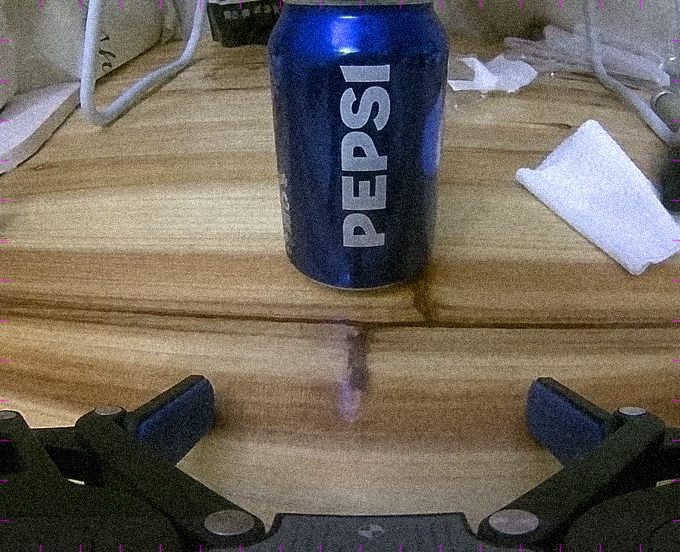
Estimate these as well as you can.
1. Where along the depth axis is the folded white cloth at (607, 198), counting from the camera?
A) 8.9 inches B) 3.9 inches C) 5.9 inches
A)
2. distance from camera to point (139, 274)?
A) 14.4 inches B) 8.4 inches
B)
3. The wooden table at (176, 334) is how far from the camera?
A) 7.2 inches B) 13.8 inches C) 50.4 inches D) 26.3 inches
A)
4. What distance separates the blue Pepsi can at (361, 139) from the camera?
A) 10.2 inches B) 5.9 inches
B)
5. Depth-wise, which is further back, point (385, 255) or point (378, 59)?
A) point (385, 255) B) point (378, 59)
A)
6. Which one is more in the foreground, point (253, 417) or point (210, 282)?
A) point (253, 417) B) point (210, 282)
A)
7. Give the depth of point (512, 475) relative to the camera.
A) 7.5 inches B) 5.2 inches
B)
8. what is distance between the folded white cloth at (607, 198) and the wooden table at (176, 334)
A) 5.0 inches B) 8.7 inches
B)
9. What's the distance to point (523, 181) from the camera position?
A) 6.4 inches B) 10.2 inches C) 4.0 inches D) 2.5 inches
B)
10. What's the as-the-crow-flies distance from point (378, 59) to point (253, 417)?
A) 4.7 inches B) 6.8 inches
A)
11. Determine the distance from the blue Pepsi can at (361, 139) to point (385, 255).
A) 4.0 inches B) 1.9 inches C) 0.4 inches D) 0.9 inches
B)
